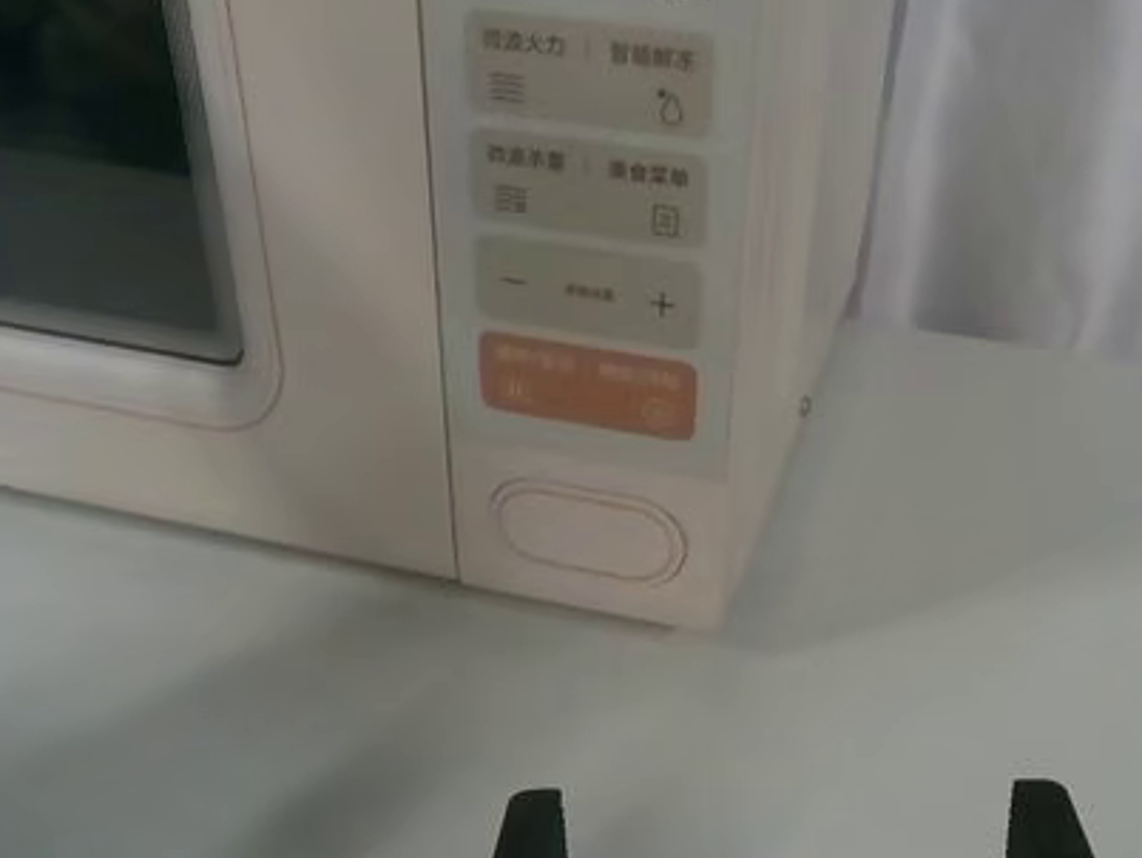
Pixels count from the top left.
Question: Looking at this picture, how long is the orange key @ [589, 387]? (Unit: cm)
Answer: 5.8

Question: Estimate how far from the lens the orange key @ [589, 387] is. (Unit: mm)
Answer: 291

